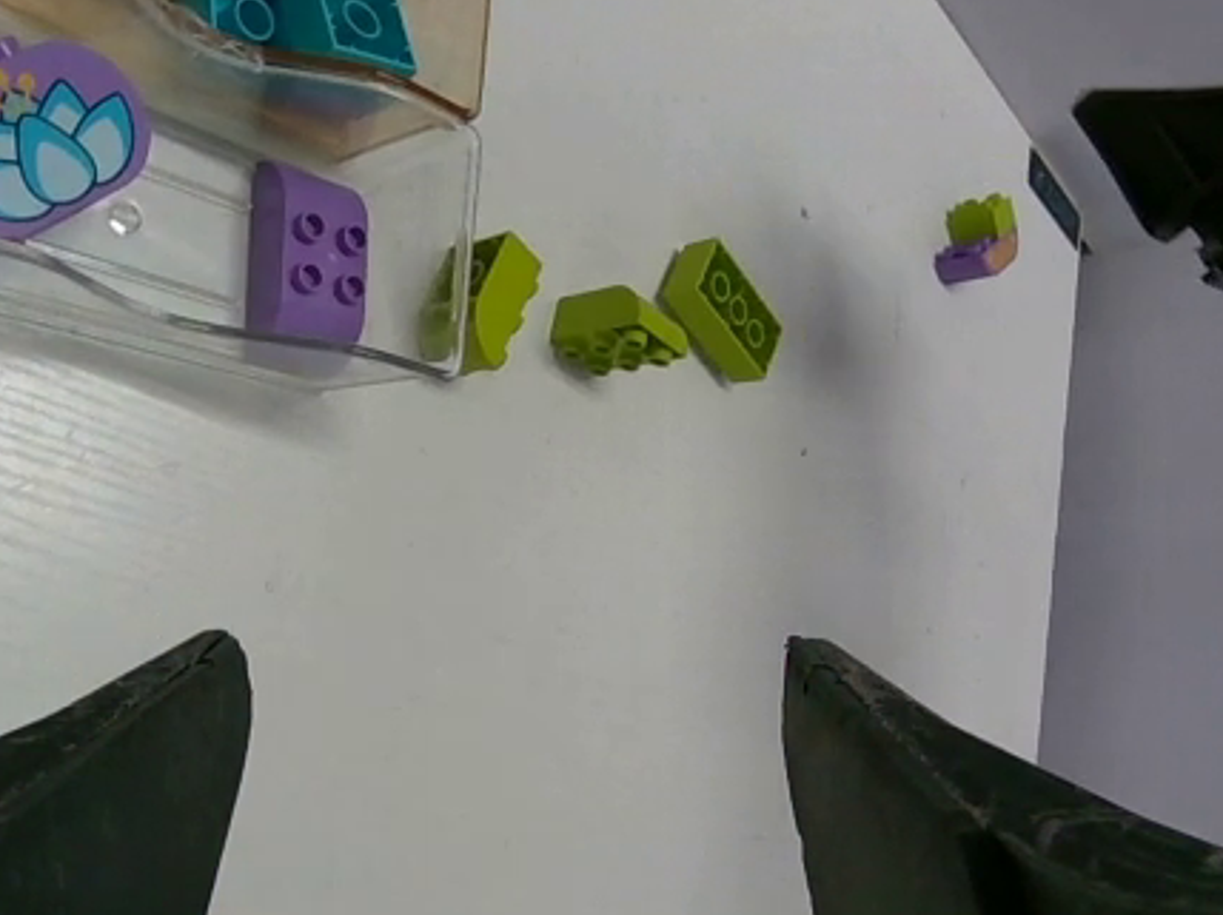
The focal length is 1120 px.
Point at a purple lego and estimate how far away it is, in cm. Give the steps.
Pixel: (309, 223)
Endpoints: (249, 248), (365, 258)
Span in the image = sqrt((365 - 249)^2 + (258 - 248)^2) = 116 px
Physical span: about 3.6 cm
Depth = focal length * physical span / span in the image = 1120 * 3.6 / 116 = 34.8 cm
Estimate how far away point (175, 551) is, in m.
0.338
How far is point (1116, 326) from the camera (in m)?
0.926
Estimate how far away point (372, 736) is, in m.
0.387
